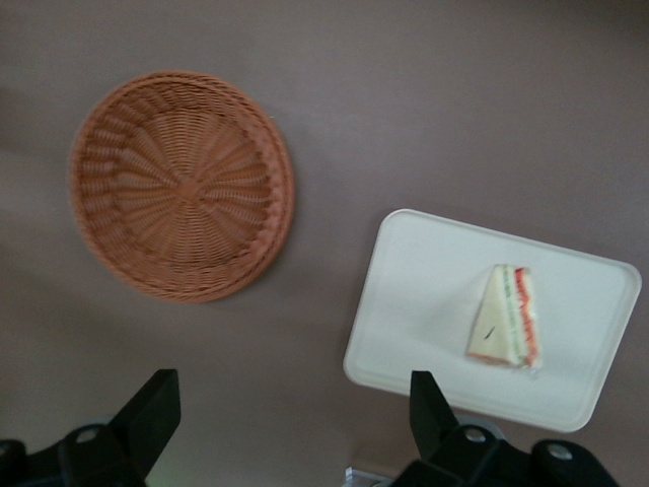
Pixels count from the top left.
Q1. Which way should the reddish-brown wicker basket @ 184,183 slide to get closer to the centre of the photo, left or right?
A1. right

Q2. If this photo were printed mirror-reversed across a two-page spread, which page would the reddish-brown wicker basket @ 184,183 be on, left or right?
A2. right

